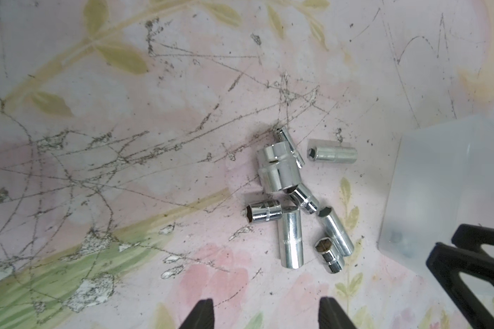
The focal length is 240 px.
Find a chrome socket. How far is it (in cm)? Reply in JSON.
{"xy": [328, 218], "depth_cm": 21.4}
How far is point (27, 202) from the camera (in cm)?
13.8
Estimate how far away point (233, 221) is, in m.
0.191
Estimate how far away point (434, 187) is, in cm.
22.0
